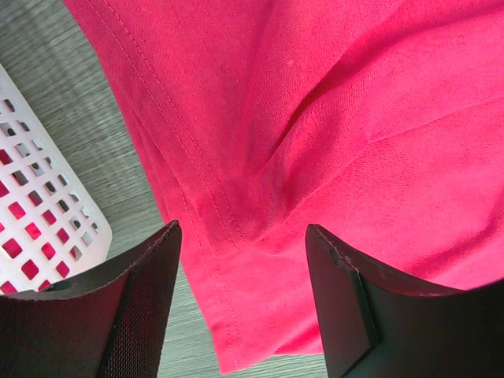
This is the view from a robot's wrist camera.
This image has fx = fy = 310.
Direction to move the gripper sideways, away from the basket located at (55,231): right.
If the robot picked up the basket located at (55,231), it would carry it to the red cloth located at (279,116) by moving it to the right in the frame.
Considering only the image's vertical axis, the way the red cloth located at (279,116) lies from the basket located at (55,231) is up.
